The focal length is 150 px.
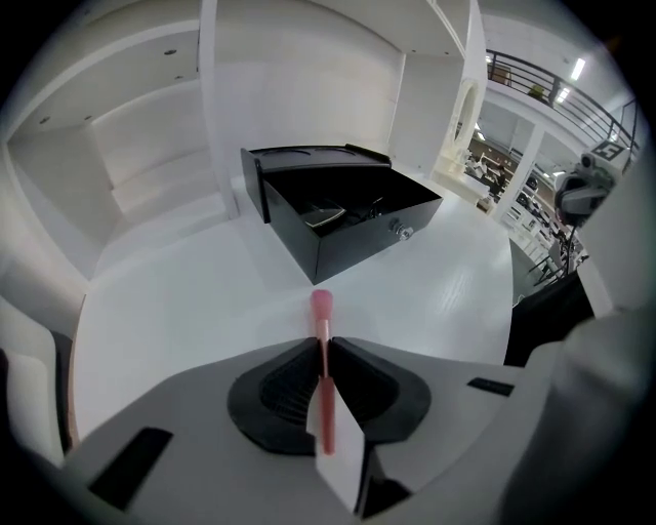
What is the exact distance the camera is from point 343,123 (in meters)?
0.408

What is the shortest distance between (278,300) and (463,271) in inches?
9.40

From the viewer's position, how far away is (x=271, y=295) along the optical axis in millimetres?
126

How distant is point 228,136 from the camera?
0.868 ft

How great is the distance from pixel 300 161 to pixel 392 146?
0.629m

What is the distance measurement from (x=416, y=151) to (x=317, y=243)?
0.702 meters

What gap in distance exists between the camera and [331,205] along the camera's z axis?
0.203 m

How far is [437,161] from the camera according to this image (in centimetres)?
46.2

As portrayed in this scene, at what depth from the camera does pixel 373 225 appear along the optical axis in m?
0.125

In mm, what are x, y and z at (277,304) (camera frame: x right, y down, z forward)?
(-41, 35, 122)

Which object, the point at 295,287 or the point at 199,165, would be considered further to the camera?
the point at 199,165

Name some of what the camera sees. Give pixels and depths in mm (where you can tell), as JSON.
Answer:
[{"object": "pink makeup stick", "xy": [321, 303], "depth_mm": 121}, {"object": "counter", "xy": [174, 307]}, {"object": "open black box", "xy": [360, 254], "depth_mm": 149}]

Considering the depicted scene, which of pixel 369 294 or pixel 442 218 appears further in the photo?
pixel 442 218

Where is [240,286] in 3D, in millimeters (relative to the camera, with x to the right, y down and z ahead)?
(-77, 22, 127)

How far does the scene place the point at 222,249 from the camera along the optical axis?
154 millimetres

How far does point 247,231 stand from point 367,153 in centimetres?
27.8

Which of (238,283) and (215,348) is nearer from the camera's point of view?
(215,348)

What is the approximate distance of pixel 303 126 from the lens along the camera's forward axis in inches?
13.90
